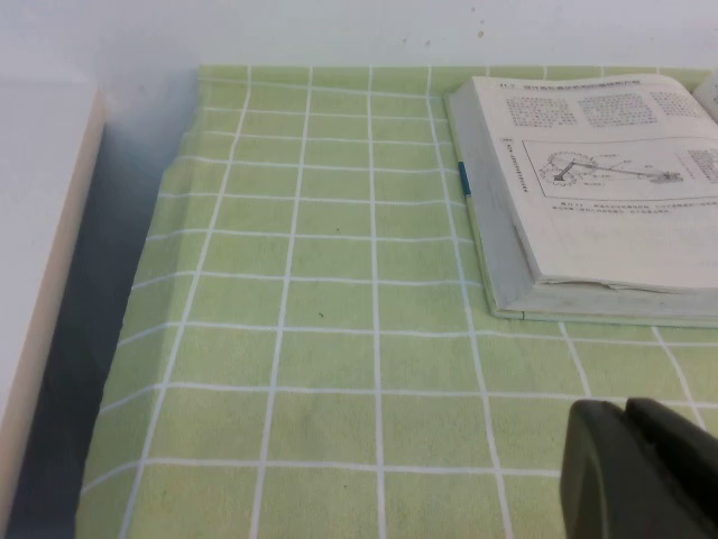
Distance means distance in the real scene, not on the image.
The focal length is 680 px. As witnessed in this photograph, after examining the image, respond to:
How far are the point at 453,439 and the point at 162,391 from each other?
14.5cm

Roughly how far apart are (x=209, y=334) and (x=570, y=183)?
0.25 metres

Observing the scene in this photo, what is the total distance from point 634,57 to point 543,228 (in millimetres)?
293

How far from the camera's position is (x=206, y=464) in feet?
1.00

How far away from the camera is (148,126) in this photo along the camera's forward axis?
61.2cm

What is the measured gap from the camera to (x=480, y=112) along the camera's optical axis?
528 mm

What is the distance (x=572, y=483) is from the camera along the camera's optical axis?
10.9 centimetres

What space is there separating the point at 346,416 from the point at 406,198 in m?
0.19

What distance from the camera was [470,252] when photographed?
428 mm

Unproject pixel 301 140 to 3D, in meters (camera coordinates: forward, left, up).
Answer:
(0.525, 0.041, 0.107)

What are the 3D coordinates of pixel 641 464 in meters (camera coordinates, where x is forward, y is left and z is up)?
(0.087, -0.037, -0.024)

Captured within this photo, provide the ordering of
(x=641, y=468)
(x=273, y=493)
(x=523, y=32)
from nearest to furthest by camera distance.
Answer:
1. (x=641, y=468)
2. (x=273, y=493)
3. (x=523, y=32)

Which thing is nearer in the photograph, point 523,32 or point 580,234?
point 580,234

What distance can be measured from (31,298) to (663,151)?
42.7 cm

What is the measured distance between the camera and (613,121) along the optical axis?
1.721ft

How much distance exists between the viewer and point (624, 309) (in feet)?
1.27

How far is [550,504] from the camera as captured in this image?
0.974 ft

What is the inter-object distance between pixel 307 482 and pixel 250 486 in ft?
0.08

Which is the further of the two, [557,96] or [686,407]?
[557,96]

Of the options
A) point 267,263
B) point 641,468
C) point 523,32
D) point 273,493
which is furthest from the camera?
point 523,32

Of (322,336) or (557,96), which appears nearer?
(322,336)

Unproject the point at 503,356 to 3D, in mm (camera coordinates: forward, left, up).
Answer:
(365, -80, -42)

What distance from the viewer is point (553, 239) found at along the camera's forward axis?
0.39 metres
